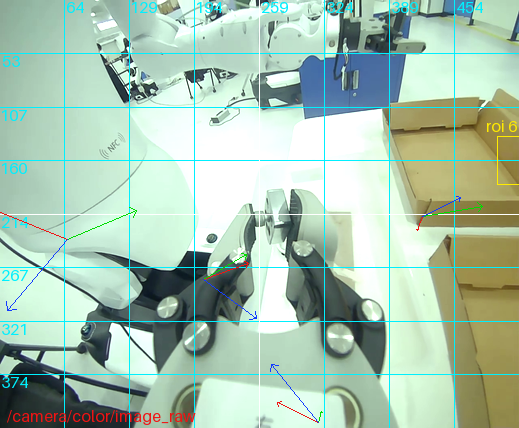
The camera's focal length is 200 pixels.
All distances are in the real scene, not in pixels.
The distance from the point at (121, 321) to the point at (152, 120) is 350.9 cm.
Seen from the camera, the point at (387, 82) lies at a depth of 119.6 cm.
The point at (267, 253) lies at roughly 35.4 cm from the camera.
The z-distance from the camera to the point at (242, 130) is 233.3 cm.
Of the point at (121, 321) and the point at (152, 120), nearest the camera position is the point at (121, 321).
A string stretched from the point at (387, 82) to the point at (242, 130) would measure 154.4 cm.
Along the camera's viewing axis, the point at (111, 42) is 351.0 cm out.
